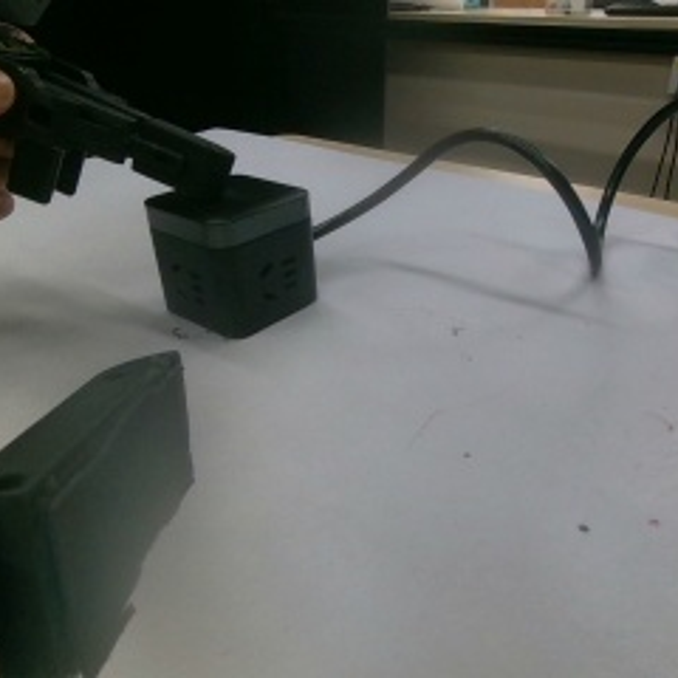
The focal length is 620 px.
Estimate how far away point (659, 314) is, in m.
0.296
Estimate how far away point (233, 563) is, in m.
0.174
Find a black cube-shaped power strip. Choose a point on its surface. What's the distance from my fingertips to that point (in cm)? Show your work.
Where the fingertips would meet: pixel (448, 374), depth ~ 11.2 cm
Black cube-shaped power strip: pixel (233, 244), depth ~ 26.0 cm
Forward = object depth - fingertip depth = 26.0 - 11.2 = 14.8 cm
Right of the fingertips ~ -8.0 cm
Down from the fingertips ~ -4.6 cm
Straight-line distance = sqrt(forward**2 + right**2 + down**2) = sqrt(14.8**2 + (-8.0)**2 + (-4.6)**2) = 17.4 cm
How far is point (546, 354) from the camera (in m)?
0.267
